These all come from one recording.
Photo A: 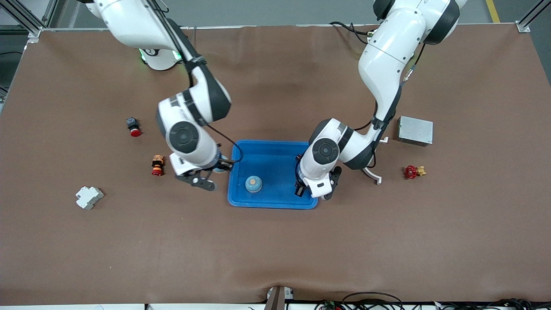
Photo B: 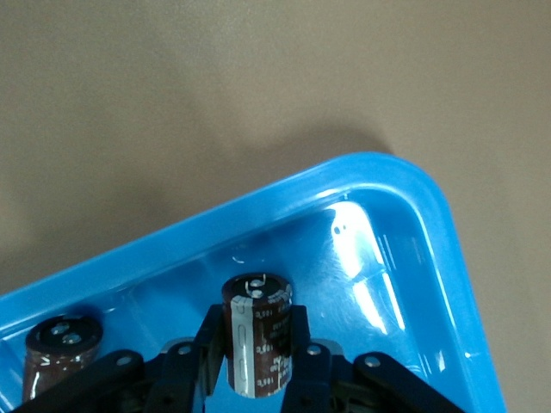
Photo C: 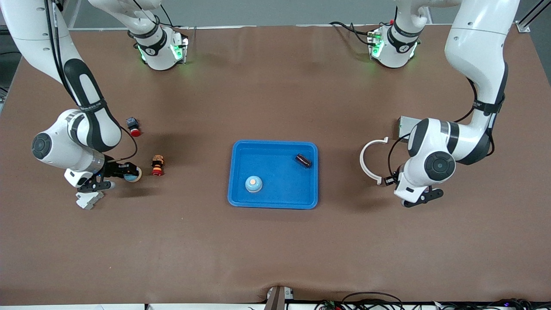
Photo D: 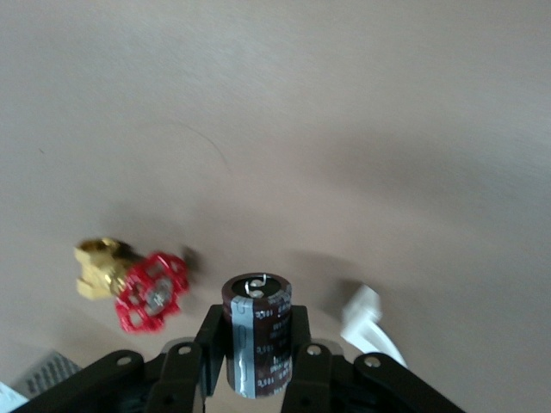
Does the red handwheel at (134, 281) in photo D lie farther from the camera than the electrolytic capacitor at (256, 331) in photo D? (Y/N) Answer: Y.
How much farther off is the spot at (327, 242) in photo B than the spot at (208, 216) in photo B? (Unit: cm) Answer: 3.6
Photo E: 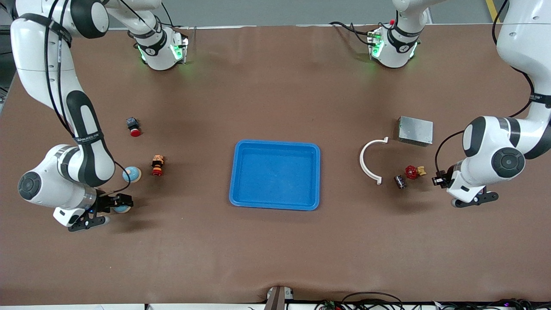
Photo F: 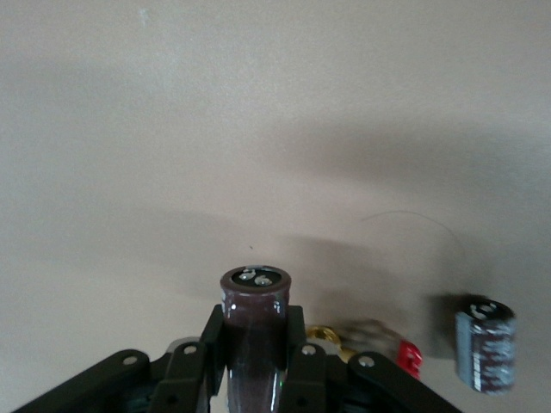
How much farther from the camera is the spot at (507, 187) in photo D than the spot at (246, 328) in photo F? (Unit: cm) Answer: 4.2
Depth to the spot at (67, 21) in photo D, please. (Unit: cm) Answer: 19.3
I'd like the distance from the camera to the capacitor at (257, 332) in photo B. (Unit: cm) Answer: 13.0
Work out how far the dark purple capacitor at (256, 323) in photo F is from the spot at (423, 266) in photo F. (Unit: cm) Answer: 12.7
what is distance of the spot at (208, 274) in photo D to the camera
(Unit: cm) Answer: 22.2
